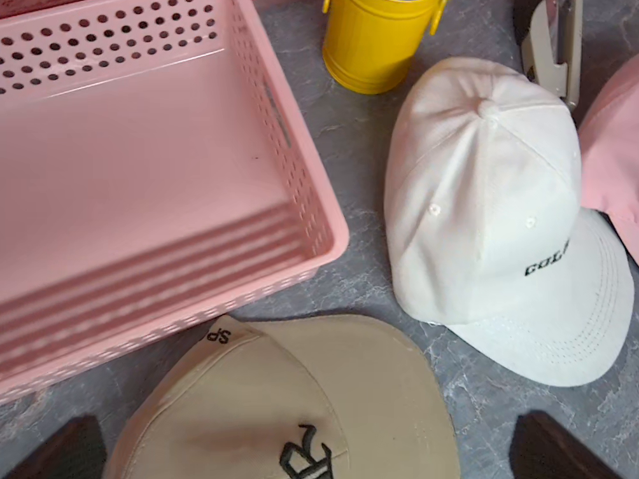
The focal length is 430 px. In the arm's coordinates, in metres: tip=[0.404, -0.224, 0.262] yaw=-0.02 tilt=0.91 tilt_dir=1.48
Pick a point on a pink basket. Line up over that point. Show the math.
Pink basket: at (315, 223)
Where the gripper would land: (277, 416)
Offset right in the image: about 0.026 m
Offset up in the image: about 0.124 m
Image right, in the arm's axes = (cos(yaw), sin(yaw)) = (cos(-0.02), sin(-0.02)) = (1.000, -0.020)
Image up, in the arm's axes = (-sin(yaw), cos(yaw)) = (0.020, 1.000)
Move = offset right * image right + offset up * image up = 0.026 * (1.000, -0.020) + 0.124 * (0.020, 1.000) = (0.028, 0.123) m
Goal = tip + move = (0.404, -0.224) + (0.028, 0.123) = (0.432, -0.101) m
Distance to move = sqrt(0.028^2 + 0.123^2) = 0.126 m
Lined up before the move (within 0.02 m)? 0.126 >= 0.02, so no
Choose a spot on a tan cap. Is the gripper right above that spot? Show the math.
Tan cap: at (263, 439)
Where the gripper would land: (277, 416)
Offset right in the image: about -0.009 m
Offset up in the image: about -0.011 m
Image right, in the arm's axes = (cos(yaw), sin(yaw)) = (cos(-0.02), sin(-0.02)) = (1.000, -0.020)
Image up, in the arm's axes = (-sin(yaw), cos(yaw)) = (0.020, 1.000)
Move = offset right * image right + offset up * image up = -0.009 * (1.000, -0.020) + (-0.011) * (0.020, 1.000) = (-0.009, -0.011) m
Goal = tip + move = (0.404, -0.224) + (-0.009, -0.011) = (0.395, -0.235) m
Distance to move = sqrt((-0.009)^2 + (-0.011)^2) = 0.014 m
Lined up (within 0.02 m)? 0.014 < 0.02, so yes
